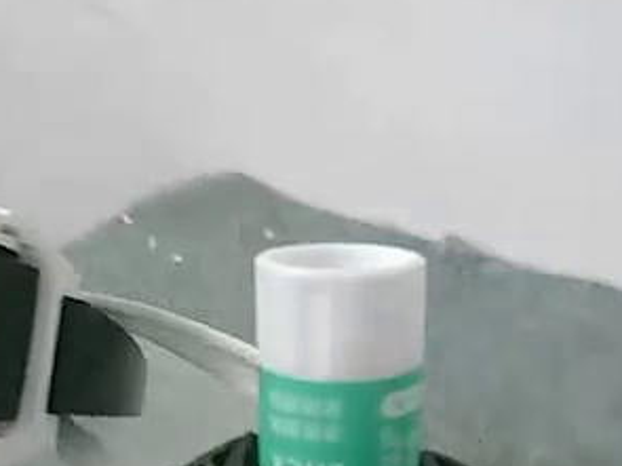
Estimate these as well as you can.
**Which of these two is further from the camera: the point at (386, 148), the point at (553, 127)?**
the point at (386, 148)

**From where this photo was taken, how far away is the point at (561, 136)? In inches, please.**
22 inches

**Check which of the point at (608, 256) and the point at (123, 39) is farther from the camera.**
the point at (123, 39)

